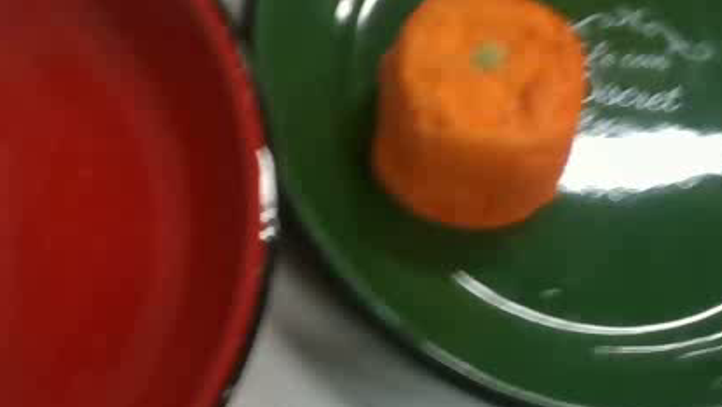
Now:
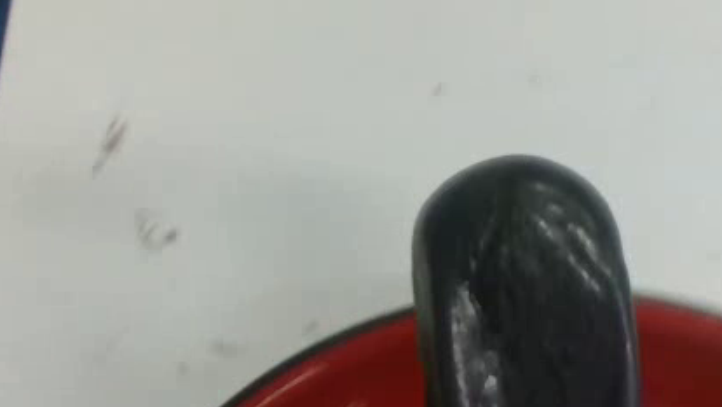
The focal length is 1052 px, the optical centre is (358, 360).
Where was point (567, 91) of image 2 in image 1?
out of view
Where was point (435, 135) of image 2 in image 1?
out of view
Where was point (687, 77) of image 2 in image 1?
out of view
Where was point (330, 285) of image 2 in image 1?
out of view
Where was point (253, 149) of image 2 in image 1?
out of view
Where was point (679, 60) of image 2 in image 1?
out of view
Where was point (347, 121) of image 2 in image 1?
out of view
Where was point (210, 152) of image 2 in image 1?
out of view
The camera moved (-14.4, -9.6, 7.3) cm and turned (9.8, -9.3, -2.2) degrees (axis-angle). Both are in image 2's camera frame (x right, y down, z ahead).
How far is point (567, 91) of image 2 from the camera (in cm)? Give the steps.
Same point in image 1: out of view, so can't triangulate
Depth by eye ≈ 32.7 cm
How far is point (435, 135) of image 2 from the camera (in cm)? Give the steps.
Same point in image 1: out of view, so can't triangulate
Depth by eye ≈ 32.6 cm
